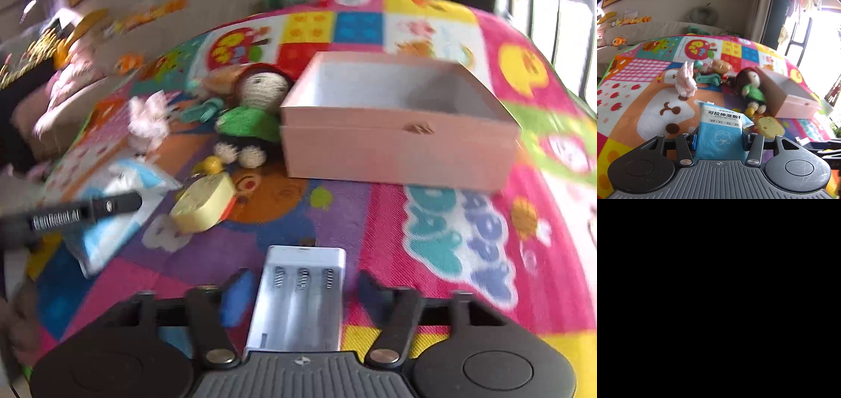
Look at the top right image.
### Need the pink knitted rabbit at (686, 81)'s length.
7.0 centimetres

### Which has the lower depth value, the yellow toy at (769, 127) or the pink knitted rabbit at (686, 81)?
The yellow toy

